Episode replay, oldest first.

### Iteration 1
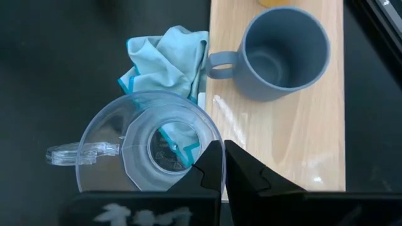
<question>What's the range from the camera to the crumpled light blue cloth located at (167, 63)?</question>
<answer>Its depth is about 29cm.</answer>
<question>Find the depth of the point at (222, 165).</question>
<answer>I'd estimate 8cm.</answer>
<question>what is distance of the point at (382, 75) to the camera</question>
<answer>Its depth is about 34cm.</answer>

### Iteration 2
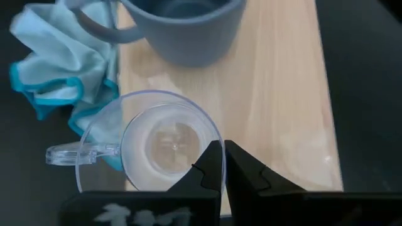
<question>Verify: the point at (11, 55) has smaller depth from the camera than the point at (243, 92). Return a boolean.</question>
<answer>False</answer>
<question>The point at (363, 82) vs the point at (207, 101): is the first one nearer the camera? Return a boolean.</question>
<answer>False</answer>

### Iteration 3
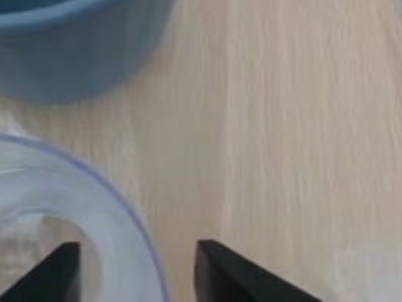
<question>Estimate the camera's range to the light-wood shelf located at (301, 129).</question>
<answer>19cm from the camera.</answer>
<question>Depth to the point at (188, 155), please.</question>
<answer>Estimated at 18cm.</answer>
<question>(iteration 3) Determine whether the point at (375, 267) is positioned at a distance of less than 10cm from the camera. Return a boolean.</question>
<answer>False</answer>

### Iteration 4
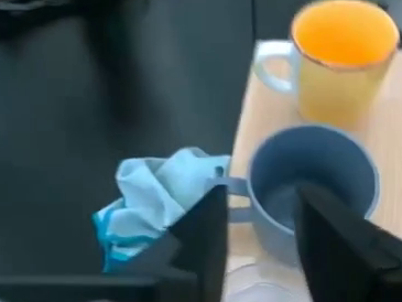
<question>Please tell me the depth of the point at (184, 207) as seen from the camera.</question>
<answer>That's 35cm.</answer>
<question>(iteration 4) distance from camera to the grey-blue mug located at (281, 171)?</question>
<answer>The depth is 29cm.</answer>
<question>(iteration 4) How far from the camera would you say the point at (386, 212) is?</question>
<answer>It's roughly 30cm from the lens.</answer>
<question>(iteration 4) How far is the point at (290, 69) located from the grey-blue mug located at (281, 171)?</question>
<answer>I get 11cm.</answer>
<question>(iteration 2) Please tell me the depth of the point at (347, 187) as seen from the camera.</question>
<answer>It's roughly 22cm from the lens.</answer>
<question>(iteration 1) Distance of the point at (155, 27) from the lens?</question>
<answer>The camera is 34cm from the point at (155, 27).</answer>
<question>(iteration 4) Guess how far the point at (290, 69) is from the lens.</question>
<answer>35cm or so.</answer>
